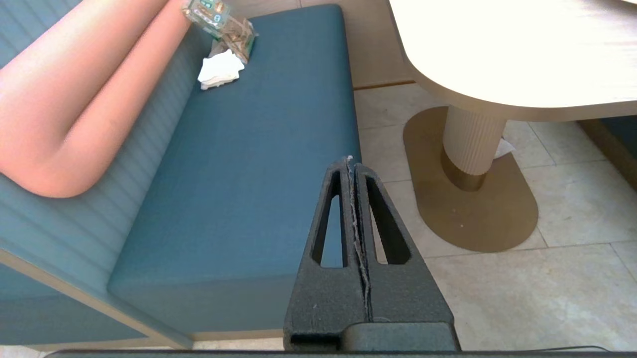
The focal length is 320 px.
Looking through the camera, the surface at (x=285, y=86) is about 992 millimeters away.
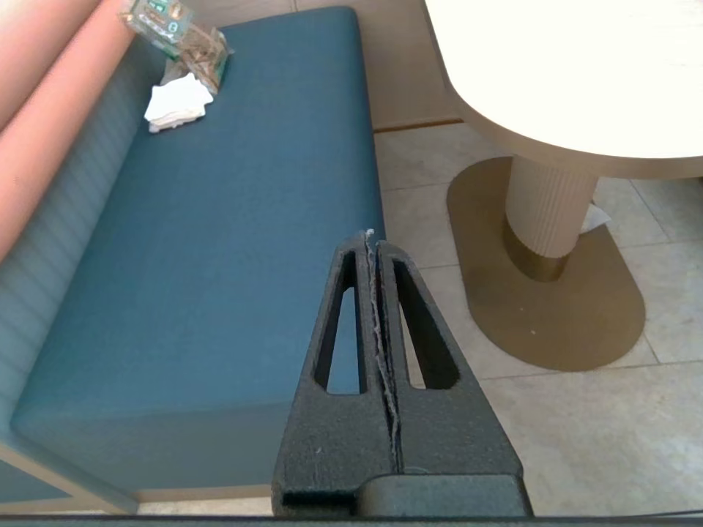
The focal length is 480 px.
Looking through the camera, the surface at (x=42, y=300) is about 703 millimeters away.
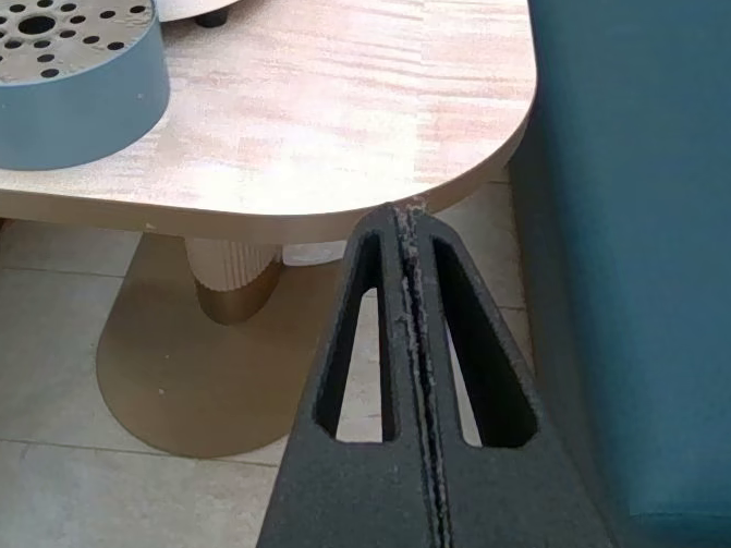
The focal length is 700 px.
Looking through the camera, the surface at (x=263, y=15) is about 432 millimeters away.
